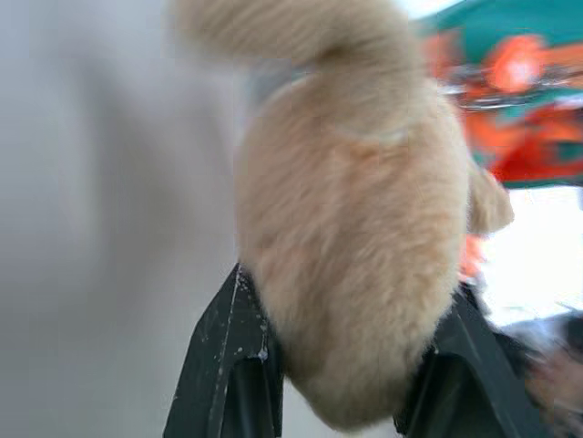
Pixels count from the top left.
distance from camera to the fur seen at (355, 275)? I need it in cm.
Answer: approx. 5.8 centimetres
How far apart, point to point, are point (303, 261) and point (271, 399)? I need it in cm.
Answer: approx. 2.6 centimetres
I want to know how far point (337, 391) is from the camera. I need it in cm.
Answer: approx. 6.1 centimetres
